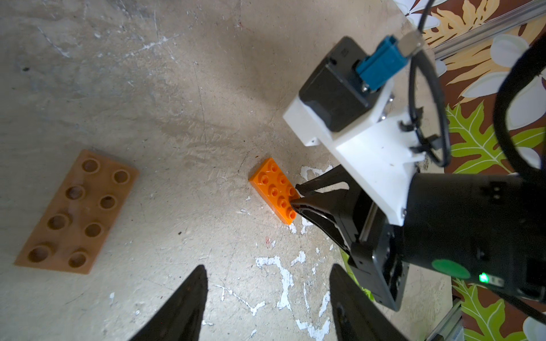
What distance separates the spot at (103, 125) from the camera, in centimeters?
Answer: 12.9
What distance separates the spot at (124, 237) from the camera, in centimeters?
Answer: 13.1
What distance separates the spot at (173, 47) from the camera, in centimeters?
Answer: 15.7
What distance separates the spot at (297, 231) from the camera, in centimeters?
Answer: 22.0
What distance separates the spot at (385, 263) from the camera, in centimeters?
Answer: 10.8
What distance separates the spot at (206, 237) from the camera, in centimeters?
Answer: 16.1
